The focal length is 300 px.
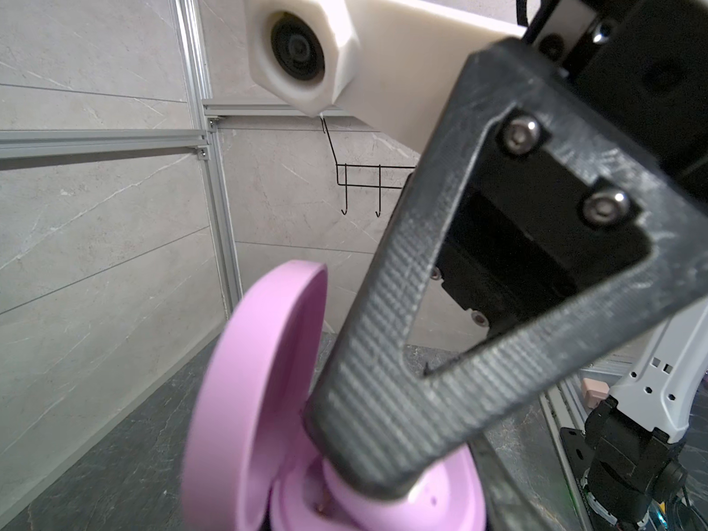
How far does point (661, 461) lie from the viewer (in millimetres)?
294

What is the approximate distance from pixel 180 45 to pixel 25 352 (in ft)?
1.83

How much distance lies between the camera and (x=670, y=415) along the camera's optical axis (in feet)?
0.95

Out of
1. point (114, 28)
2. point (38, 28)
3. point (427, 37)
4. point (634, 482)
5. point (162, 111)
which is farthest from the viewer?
point (162, 111)

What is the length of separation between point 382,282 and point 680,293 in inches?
2.05

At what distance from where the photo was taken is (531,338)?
0.05 meters

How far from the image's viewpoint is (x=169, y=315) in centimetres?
67.0

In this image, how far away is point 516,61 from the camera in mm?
58

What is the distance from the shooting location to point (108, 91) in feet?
1.67

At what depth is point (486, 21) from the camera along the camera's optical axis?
0.08 meters

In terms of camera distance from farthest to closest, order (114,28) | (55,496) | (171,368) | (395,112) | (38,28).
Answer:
(171,368)
(114,28)
(55,496)
(38,28)
(395,112)

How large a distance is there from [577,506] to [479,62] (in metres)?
0.55

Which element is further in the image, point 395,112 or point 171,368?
point 171,368

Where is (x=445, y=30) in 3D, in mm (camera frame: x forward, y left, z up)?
(81, -27, 63)

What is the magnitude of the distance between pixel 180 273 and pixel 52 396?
264mm

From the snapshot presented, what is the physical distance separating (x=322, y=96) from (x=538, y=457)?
0.56m

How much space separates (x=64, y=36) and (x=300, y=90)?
57.2 centimetres

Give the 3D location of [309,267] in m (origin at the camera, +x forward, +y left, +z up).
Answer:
(0.071, 0.010, 0.000)

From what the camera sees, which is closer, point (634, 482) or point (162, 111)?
point (634, 482)

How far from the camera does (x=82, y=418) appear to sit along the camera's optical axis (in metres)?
0.54

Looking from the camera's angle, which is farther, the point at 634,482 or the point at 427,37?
the point at 634,482

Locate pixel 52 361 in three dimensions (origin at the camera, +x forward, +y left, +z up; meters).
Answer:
(0.489, 0.437, -0.130)

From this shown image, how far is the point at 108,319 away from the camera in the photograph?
1.821ft
